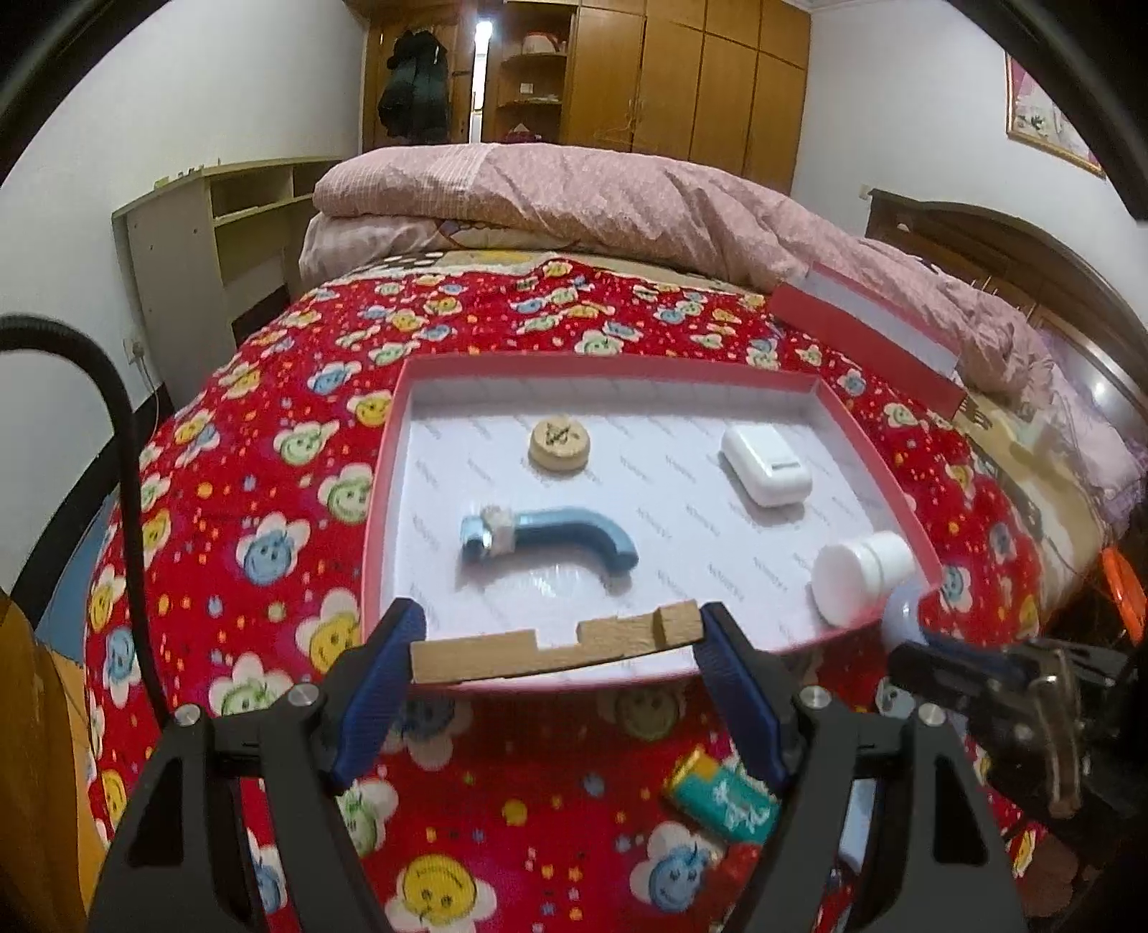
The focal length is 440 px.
Between the blue curved handle and the red tray, the more distant from the lens is the red tray.
Measured from the camera, the closer of the notched wooden block and the wooden disc is the notched wooden block.
The wooden disc measures 3.1 cm across.
Relative to the camera, the bedspread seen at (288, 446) sits at a depth of 21.7 cm.
